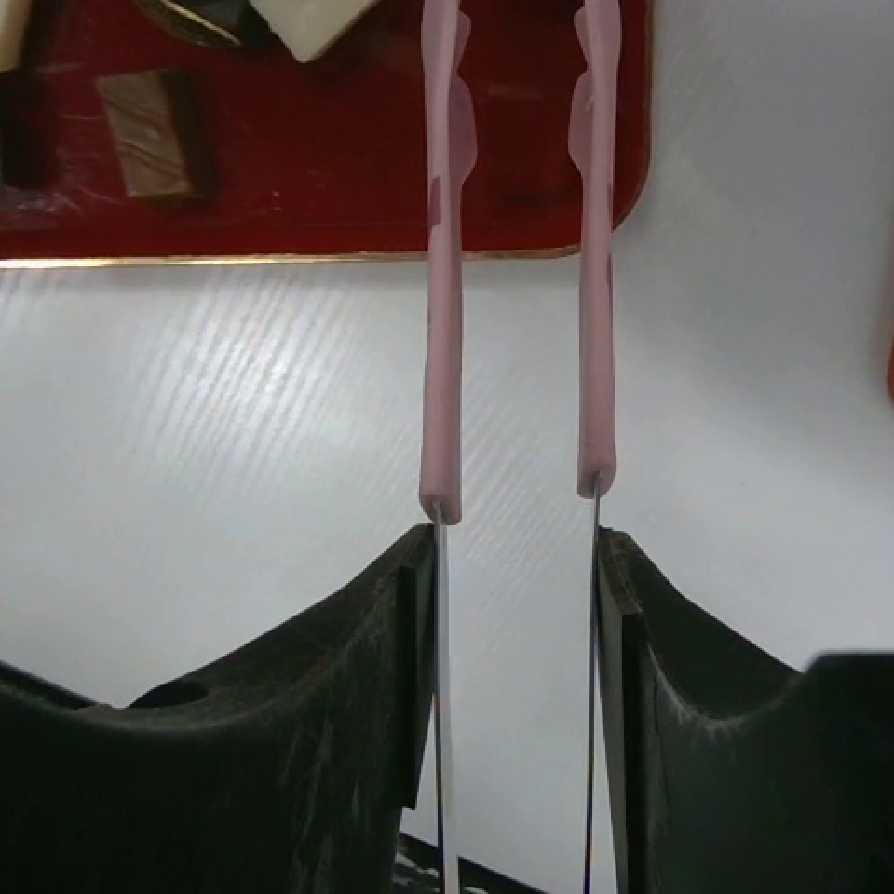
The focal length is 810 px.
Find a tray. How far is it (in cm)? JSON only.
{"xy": [313, 125], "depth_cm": 23.2}
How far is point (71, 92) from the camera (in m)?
0.225
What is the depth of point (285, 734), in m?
0.061
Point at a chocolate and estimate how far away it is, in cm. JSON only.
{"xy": [149, 107], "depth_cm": 21.5}
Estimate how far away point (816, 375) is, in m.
0.273
